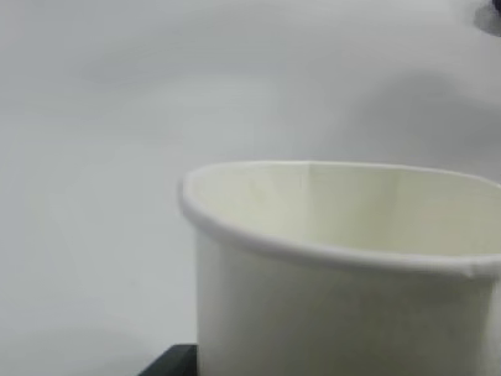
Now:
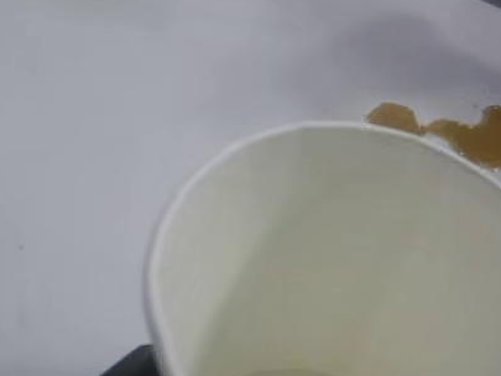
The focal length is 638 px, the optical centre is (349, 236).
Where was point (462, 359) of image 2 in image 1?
out of view
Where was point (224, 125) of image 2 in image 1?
hidden
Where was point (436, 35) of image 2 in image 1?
[455, 90]
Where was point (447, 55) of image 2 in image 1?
[470, 113]
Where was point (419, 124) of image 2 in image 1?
hidden
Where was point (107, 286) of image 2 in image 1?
out of view
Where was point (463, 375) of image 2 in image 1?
out of view
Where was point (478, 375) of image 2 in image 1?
out of view
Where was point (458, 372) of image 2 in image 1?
out of view
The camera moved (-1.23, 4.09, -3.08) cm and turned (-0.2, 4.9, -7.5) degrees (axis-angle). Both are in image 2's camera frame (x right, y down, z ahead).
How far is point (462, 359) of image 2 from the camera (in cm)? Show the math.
In image 1: out of view, so can't triangulate
Depth by eye ~ 12.6 cm
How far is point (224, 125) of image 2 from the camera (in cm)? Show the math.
In image 1: hidden, so can't triangulate
Depth by eye ~ 24.9 cm
